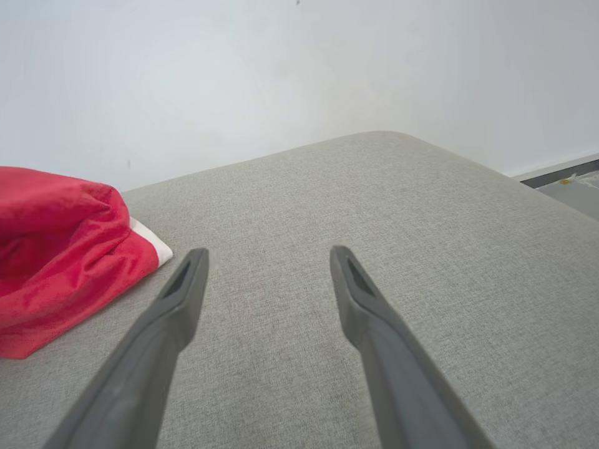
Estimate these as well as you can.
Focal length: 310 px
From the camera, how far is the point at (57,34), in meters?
0.480

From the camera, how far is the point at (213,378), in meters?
0.175

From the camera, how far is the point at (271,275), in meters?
0.239

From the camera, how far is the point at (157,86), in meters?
0.557

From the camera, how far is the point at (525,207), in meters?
0.290

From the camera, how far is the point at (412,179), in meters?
0.350

